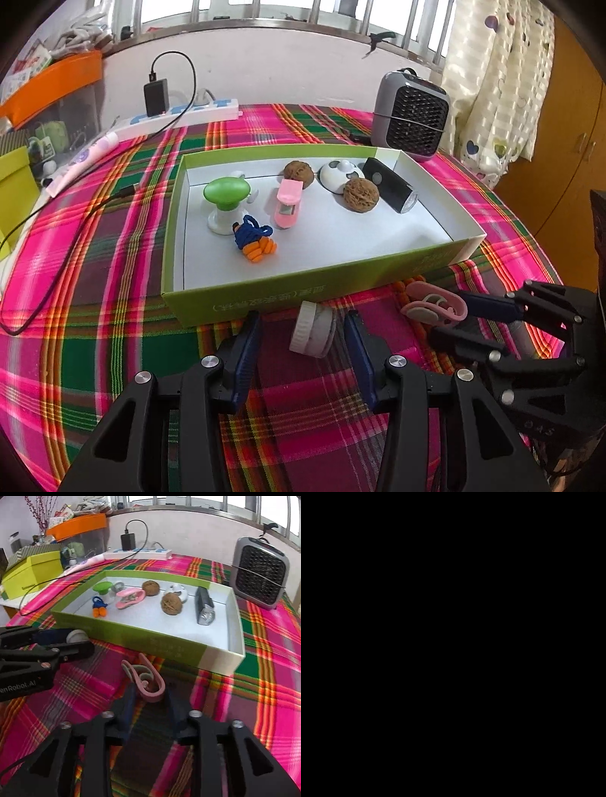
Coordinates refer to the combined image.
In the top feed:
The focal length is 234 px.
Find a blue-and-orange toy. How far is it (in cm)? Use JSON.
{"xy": [253, 239], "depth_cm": 14.3}
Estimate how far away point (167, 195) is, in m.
0.18
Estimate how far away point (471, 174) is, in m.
0.36
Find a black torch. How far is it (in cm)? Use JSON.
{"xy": [390, 185], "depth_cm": 20.7}
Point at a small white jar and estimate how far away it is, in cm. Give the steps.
Position in the image: (313, 332)
Endpoints: (307, 355), (321, 304)
Span in the image = √((321 - 307)² + (355 - 304)²) = 53 px
Real span ≈ 2.5 cm
Distance = focal length × real span / span in the image = 234 × 2.5 / 53 = 11.0 cm
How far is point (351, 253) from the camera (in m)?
0.17
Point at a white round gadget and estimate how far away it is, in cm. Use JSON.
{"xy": [338, 175], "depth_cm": 20.8}
